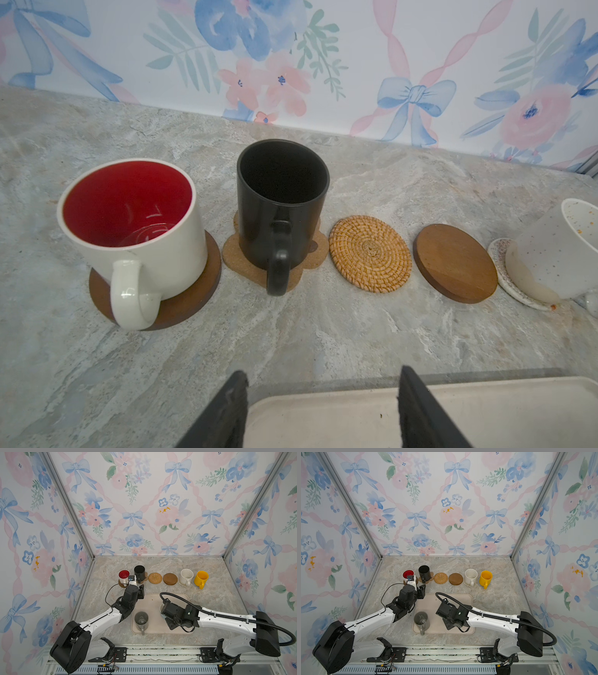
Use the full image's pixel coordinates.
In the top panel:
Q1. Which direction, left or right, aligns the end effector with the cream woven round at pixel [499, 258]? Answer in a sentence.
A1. Horizontally, the cream woven round at pixel [499, 258] is offset from the gripper to the right.

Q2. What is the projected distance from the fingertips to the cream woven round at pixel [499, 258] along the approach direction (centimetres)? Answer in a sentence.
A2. The along-axis distance from the fingertips to the cream woven round at pixel [499, 258] works out to 24.3 centimetres.

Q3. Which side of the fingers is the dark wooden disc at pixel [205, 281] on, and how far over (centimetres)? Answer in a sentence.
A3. Measured left/right from the fingertips, the dark wooden disc at pixel [205, 281] sits 10.4 centimetres left.

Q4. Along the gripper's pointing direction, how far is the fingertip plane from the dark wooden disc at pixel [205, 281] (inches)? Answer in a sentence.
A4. The gripper's remaining advance to be level with the dark wooden disc at pixel [205, 281] is 5.5 inches.

